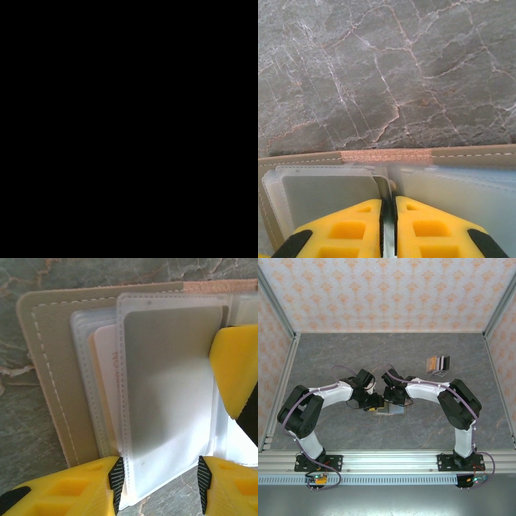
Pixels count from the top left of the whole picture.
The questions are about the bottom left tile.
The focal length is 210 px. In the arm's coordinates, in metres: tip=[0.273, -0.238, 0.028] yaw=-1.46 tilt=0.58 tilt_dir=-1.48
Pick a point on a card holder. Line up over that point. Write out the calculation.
Card holder: at (47, 376)
Where the gripper would land: (144, 448)
Gap right in the image ~ -0.033 m
Gap up in the image ~ 0.045 m
Image right, in the arm's axes = (cos(yaw), sin(yaw)) = (cos(-1.46), sin(-1.46)) = (0.111, -0.994)
Image up, in the arm's axes = (-sin(yaw), cos(yaw)) = (0.994, 0.111)
Move = gap right * image right + gap up * image up = -0.033 * (0.111, -0.994) + 0.045 * (0.994, 0.111) = (0.041, 0.038) m
Target = tip + move = (0.273, -0.238) + (0.041, 0.038) = (0.314, -0.200) m
Distance to move = sqrt(0.041**2 + 0.038**2) = 0.056 m
Lined up before moving (within 0.02 m)? 0.056 >= 0.02, so no
